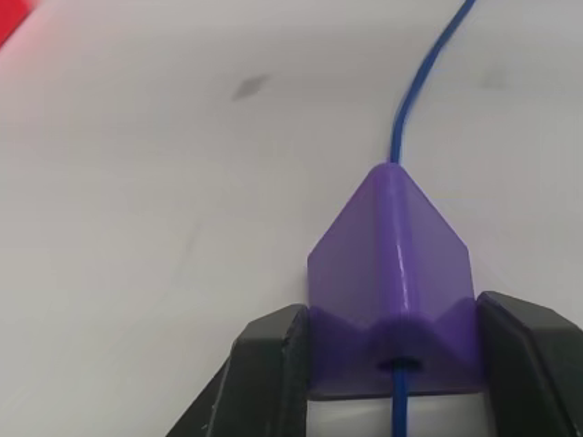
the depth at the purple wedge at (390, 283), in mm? 81 mm
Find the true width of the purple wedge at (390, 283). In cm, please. 3.0 cm
